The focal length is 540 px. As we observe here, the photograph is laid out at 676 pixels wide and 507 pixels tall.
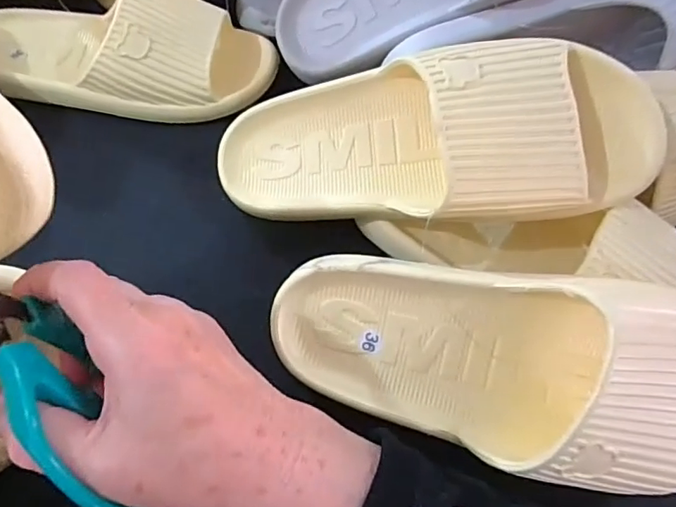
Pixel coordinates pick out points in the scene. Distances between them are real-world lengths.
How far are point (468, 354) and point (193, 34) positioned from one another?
29.0 cm

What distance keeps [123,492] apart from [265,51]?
13.80 inches

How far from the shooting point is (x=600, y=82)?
1.027 feet

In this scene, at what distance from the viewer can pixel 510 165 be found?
0.284m

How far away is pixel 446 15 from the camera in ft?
1.189

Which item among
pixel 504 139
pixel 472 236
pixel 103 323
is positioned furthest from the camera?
pixel 472 236

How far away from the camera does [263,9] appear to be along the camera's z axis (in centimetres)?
45.1

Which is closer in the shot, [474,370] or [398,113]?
[474,370]

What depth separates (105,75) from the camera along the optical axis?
367 mm

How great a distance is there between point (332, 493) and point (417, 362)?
0.101 metres

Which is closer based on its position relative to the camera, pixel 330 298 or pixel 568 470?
pixel 568 470

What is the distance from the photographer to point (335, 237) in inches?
14.29

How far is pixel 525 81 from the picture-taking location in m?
0.291

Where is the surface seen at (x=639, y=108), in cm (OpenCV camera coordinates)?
(16.0, -8.0, 30.8)

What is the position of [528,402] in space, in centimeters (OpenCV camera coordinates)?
(9.5, 7.5, 29.4)

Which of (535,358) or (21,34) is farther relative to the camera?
(21,34)

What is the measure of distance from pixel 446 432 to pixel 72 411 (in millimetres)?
185

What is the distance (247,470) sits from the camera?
0.199 metres

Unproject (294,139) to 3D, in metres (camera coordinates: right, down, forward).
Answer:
(-0.030, -0.076, 0.349)

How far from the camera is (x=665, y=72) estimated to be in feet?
1.113

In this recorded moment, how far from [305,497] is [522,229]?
23.3 centimetres

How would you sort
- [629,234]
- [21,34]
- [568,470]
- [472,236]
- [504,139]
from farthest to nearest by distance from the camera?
[21,34] → [472,236] → [629,234] → [504,139] → [568,470]

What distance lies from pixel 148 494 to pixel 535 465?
0.561 ft
